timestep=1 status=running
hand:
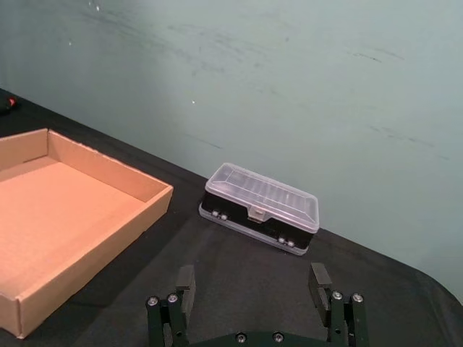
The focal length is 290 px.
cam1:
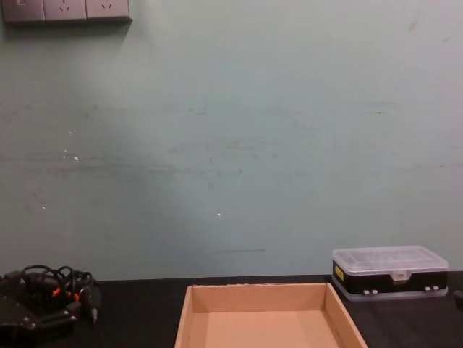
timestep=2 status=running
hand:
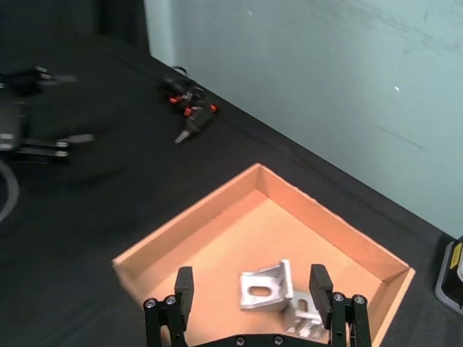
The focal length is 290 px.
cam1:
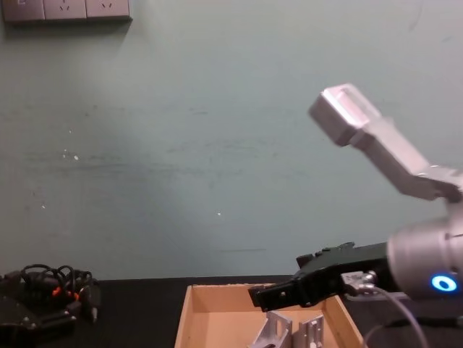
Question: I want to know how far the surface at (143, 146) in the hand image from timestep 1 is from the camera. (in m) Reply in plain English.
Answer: 0.843 metres from the camera.

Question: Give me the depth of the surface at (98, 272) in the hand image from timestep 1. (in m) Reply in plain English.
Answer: It's roughly 0.262 metres from the lens.

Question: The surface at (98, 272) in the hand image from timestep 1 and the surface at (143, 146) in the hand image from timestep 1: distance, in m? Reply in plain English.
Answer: roughly 0.623 metres

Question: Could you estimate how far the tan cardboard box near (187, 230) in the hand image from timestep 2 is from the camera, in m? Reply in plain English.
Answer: Somewhere near 0.312 metres.

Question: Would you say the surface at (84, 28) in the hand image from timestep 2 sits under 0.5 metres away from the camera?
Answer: no

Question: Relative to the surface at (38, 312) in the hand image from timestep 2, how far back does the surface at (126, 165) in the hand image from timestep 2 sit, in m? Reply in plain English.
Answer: Roughly 0.142 metres.

